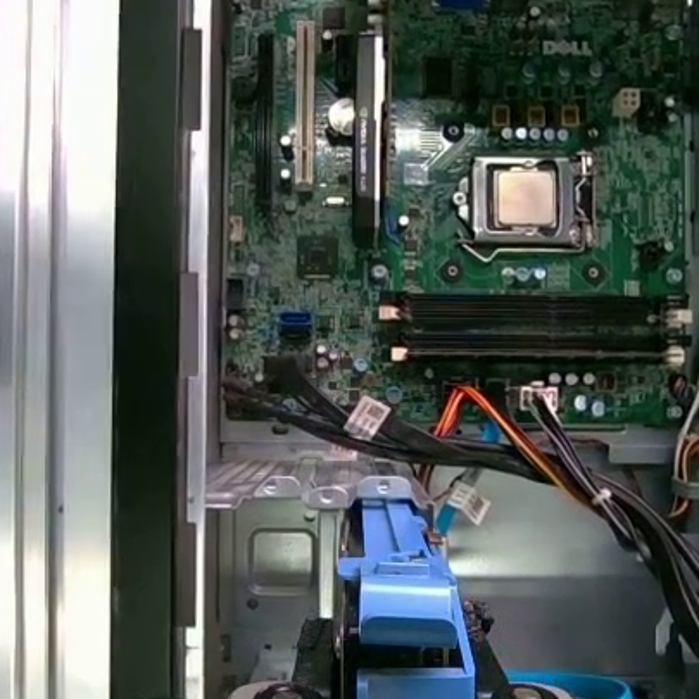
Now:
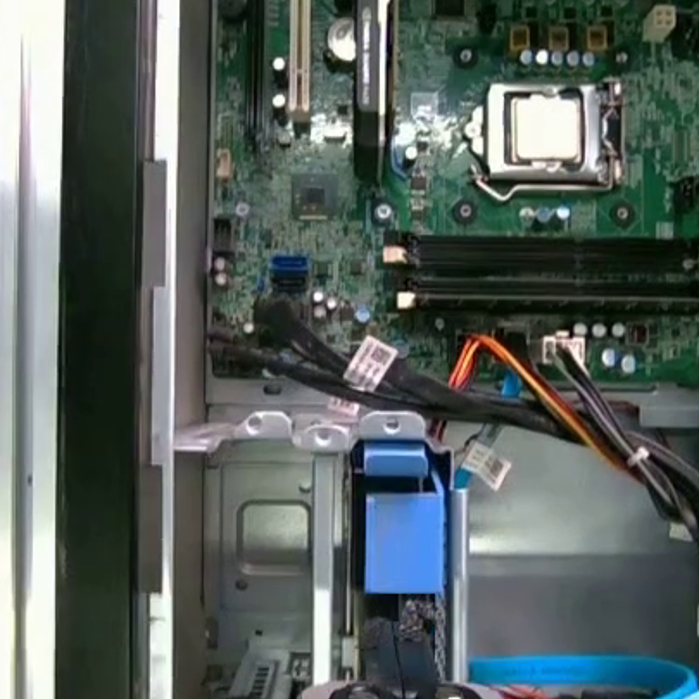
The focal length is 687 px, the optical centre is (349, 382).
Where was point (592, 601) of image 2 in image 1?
[567, 618]
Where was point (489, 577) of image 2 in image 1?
[477, 597]
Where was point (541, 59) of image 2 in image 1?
[520, 134]
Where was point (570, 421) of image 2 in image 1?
[542, 466]
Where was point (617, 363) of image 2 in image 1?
[588, 407]
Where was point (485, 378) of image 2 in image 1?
[470, 420]
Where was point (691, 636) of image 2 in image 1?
[652, 650]
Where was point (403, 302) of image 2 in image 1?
[396, 356]
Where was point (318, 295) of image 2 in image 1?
[321, 348]
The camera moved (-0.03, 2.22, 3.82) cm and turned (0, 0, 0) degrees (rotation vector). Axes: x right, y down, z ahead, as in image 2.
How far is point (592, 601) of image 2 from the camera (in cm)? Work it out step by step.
In image 1: (567, 618)
Lens distortion: small
Corrected for the turn = (567, 618) rotated by (0, 0, 0) degrees = (567, 618)
Parallax in x = 567 - 592 = -25 px
Pixels from centre = 567 - 349 = 218 px
Depth = (focal length * move right - pixels from centre * move ahead) / parallax = (687 * (-0.03) - 218 * 3.82) / (-25) = (-20.61 - 832.76) / (-25) = -853.37 / (-25) = 34.1 cm
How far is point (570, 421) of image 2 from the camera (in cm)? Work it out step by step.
In image 1: (542, 466)
Lens distortion: small
Corrected for the turn = (542, 466) rotated by (0, 0, 0) degrees = (542, 466)
Parallax in y = 466 - 421 = 45 px
Pixels from centre = 466 - 382 = 84 px
Depth = (focal length * move down - pixels from centre * move ahead) / parallax = (687 * 2.22 - 84 * 3.82) / 45 = (1525.14 - 320.88) / 45 = 1204.26 / 45 = 26.8 cm
